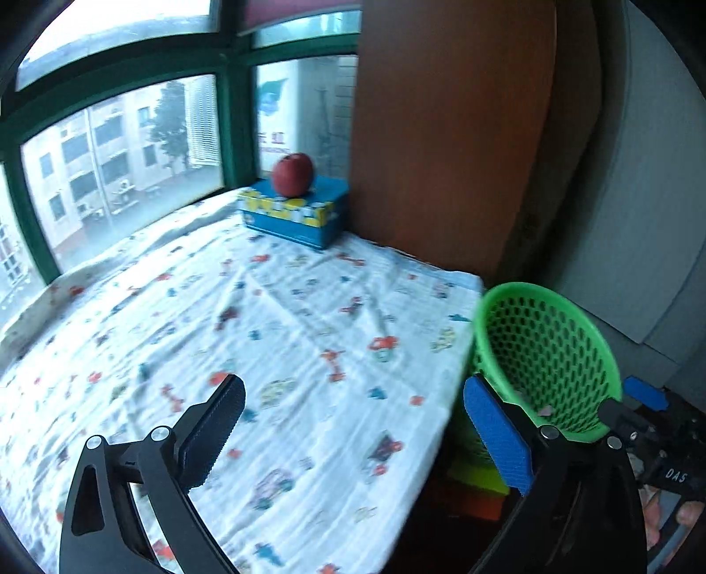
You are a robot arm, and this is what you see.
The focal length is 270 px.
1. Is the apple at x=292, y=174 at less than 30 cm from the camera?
Nope
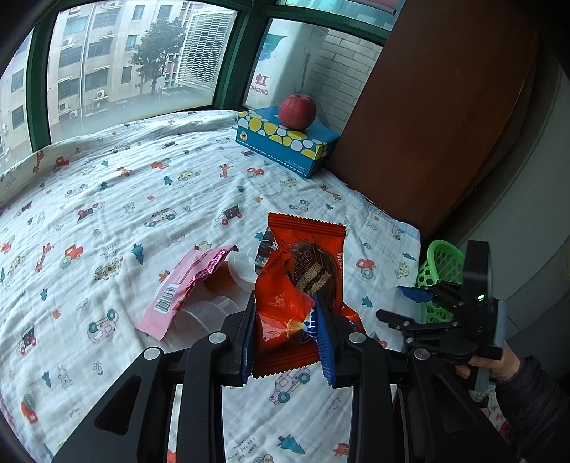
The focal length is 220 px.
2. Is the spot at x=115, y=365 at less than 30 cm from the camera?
Yep
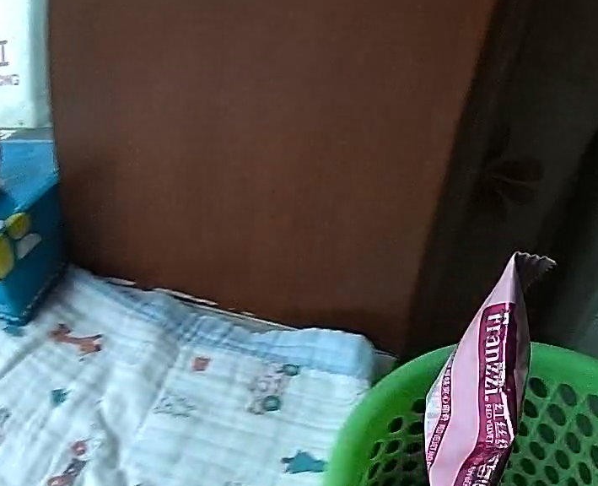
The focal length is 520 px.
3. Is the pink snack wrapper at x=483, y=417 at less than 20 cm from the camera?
Yep
